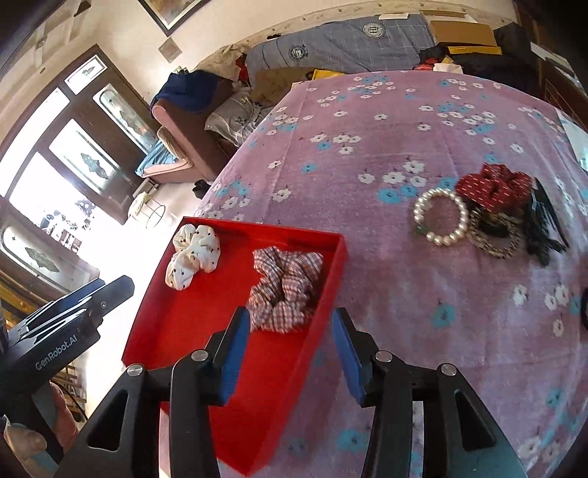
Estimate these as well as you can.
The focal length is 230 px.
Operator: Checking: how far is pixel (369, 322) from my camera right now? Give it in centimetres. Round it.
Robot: ~18 cm
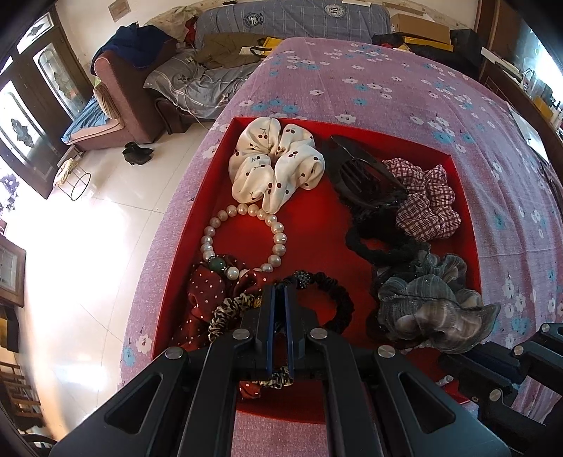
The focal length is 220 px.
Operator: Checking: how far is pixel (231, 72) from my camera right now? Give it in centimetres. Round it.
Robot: ~102 cm
